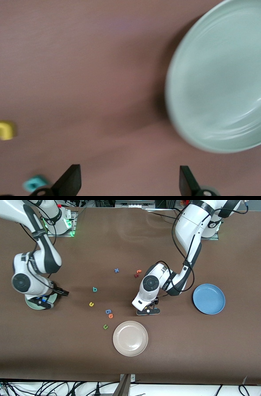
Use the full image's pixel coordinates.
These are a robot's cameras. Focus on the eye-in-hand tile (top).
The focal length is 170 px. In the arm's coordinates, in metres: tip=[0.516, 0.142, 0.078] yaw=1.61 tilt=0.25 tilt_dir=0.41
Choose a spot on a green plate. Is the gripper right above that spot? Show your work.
Green plate: pixel (221, 88)
Going straight down, the gripper lands at: (129, 129)
Offset right in the picture ≈ 0.127 m
Offset up in the picture ≈ 0.055 m
Picture right, in the arm's axes = (cos(yaw), sin(yaw)) = (cos(1.61), sin(1.61)) = (-0.039, 0.999)
Picture up, in the arm's axes = (-sin(yaw), cos(yaw)) = (-0.999, -0.039)
Move = offset right × picture right + offset up × picture up = 0.127 × (-0.039, 0.999) + 0.055 × (-0.999, -0.039) = (-0.060, 0.125) m
Target = tip + move = (0.516, 0.142) + (-0.060, 0.125) = (0.456, 0.267) m
Distance to move = √((-0.060)² + 0.125²) = 0.139 m
Lined up (within 0.02 m)? 0.139 ≥ 0.02, so no
